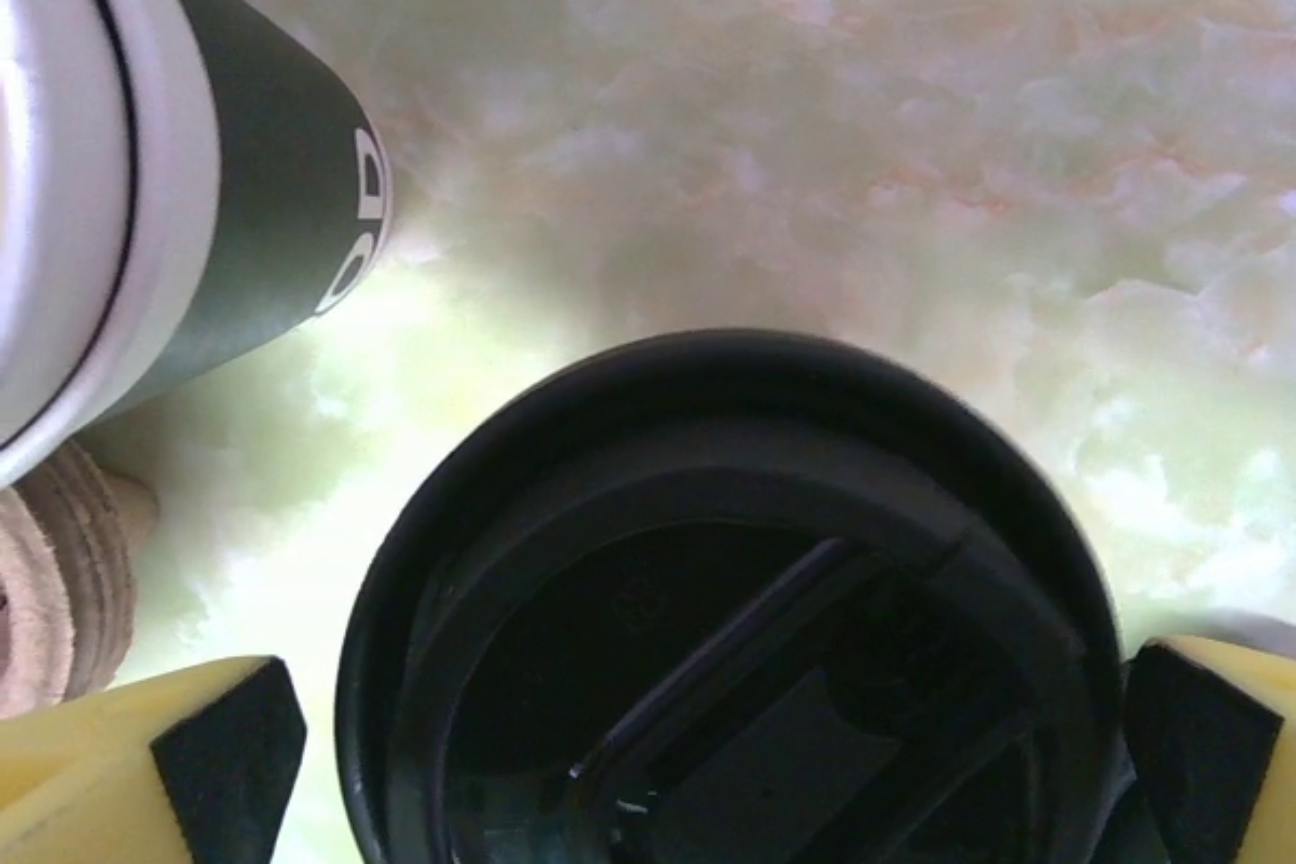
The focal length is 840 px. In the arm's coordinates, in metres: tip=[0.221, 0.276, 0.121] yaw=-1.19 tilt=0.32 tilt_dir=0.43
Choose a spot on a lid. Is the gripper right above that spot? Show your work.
Lid: at (737, 605)
Going straight down, the gripper lands at: (713, 687)
Error right in the image ≈ 0.003 m
Error up in the image ≈ 0.013 m
Image right, in the arm's axes = (cos(yaw), sin(yaw)) = (cos(-1.19), sin(-1.19)) = (0.372, -0.928)
Image up, in the arm's axes = (-sin(yaw), cos(yaw)) = (0.928, 0.372)
Move = error right · image right + error up · image up = 0.003 · (0.372, -0.928) + 0.013 · (0.928, 0.372) = (0.013, 0.002) m
Goal = tip + move = (0.221, 0.276) + (0.013, 0.002) = (0.234, 0.278) m
Length of the move = √(0.013² + 0.002²) = 0.013 m
Lined up (within 0.02 m)? 0.013 < 0.02, so yes
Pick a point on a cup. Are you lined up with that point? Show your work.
Cup: at (199, 189)
Going straight down, the gripper lands at: (713, 687)
Error right in the image ≈ -0.058 m
Error up in the image ≈ 0.057 m
Image right, in the arm's axes = (cos(yaw), sin(yaw)) = (cos(-1.19), sin(-1.19)) = (0.372, -0.928)
Image up, in the arm's axes = (-sin(yaw), cos(yaw)) = (0.928, 0.372)
Move = error right · image right + error up · image up = -0.058 · (0.372, -0.928) + 0.057 · (0.928, 0.372) = (0.031, 0.075) m
Goal = tip + move = (0.221, 0.276) + (0.031, 0.075) = (0.252, 0.351) m
Length of the move = √(0.031² + 0.075²) = 0.081 m
Lined up (within 0.02 m)? 0.081 ≥ 0.02, so no
